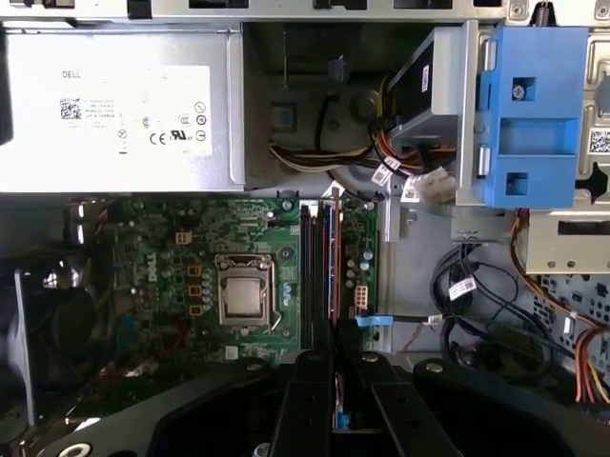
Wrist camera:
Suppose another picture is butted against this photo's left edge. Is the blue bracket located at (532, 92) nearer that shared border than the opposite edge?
no

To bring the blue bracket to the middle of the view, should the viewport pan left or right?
right

